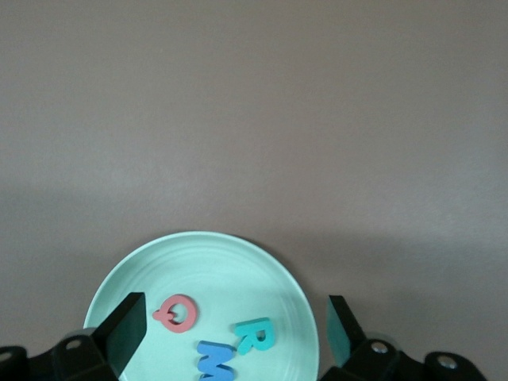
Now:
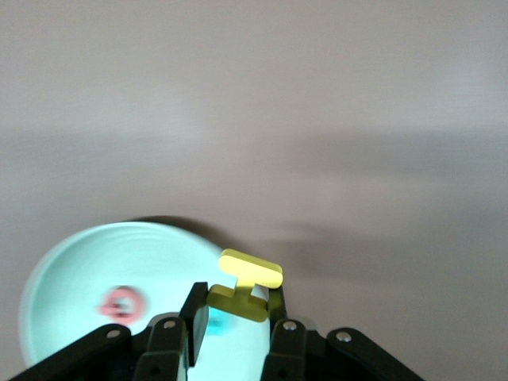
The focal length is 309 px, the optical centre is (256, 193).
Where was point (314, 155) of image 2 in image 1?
[367, 202]
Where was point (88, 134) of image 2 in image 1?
[183, 160]
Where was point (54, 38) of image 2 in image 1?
[173, 85]
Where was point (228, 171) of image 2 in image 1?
[296, 205]
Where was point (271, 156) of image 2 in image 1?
[333, 198]
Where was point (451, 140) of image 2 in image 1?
[473, 203]
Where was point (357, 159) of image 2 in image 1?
[401, 208]
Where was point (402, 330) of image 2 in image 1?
hidden
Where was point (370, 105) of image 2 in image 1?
[412, 169]
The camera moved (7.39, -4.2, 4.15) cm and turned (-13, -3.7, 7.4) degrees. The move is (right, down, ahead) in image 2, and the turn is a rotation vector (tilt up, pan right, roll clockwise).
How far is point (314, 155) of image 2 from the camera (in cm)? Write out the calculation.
Match in image 1: (367, 202)
Lens distortion: small
Without the rotation = (367, 202) rotated by (13, 3.7, -7.4) degrees = (389, 114)
Disparity in x = 389 - 314 = 75 px
Pixels from centre = 389 - 256 = 133 px
Depth = (focal length * move right - pixels from centre * move ahead) / disparity = (309 * 7.39 - 133 * 4.15) / 75 = (2283.51 - 551.95) / 75 = 1731.56 / 75 = 23.1 cm
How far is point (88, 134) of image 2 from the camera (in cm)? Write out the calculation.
Match in image 1: (183, 160)
Lens distortion: small
Without the rotation = (183, 160) rotated by (13, 3.7, -7.4) degrees = (192, 96)
Disparity in x = 192 - 88 = 104 px
Pixels from centre = 192 - 256 = -64 px
Depth = (focal length * move right - pixels from centre * move ahead) / disparity = (309 * 7.39 - (-64) * 4.15) / 104 = (2283.51 - (-265.6)) / 104 = 2549.11 / 104 = 24.5 cm
